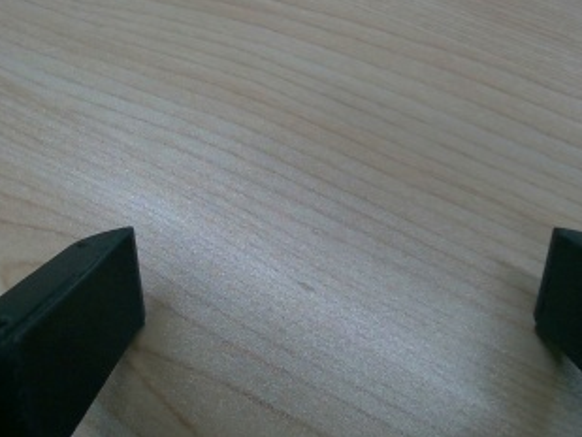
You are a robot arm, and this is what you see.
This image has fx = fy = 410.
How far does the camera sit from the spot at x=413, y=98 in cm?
roughly 12.5 centimetres
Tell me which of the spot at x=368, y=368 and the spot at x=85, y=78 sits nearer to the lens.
the spot at x=368, y=368
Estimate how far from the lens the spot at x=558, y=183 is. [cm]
roughly 11.0 centimetres
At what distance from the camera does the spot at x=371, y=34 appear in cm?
roughly 13.7 centimetres
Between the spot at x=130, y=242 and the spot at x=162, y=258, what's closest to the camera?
the spot at x=130, y=242
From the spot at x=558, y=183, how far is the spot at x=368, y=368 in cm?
roughly 7.4 centimetres
